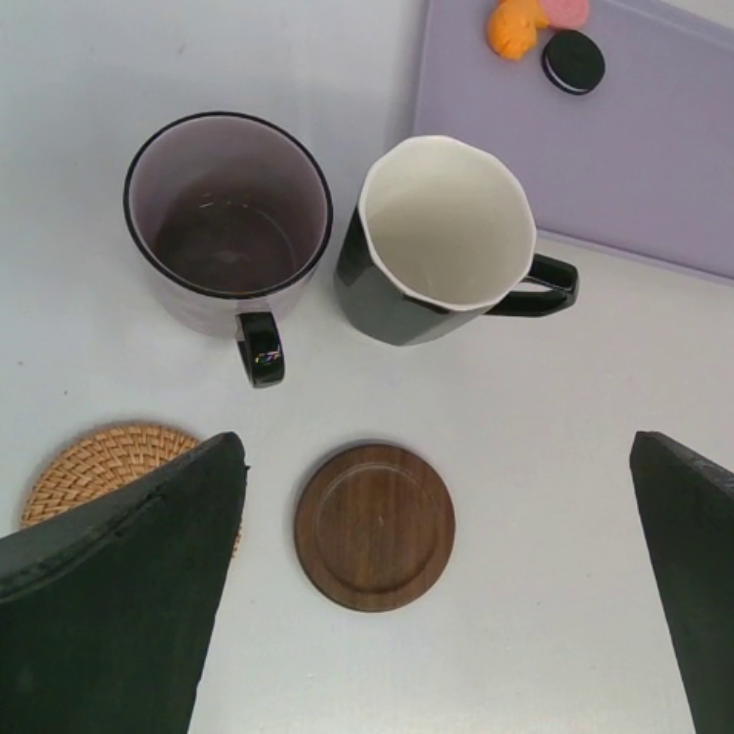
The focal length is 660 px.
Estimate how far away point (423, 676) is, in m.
0.358
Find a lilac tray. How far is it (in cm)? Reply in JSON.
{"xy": [651, 162], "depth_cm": 48.3}
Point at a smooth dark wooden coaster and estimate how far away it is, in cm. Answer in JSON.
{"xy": [376, 515], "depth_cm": 36.3}
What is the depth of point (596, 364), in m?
0.435
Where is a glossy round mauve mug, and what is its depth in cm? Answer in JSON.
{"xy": [228, 189], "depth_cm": 35.3}
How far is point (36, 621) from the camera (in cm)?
7.3
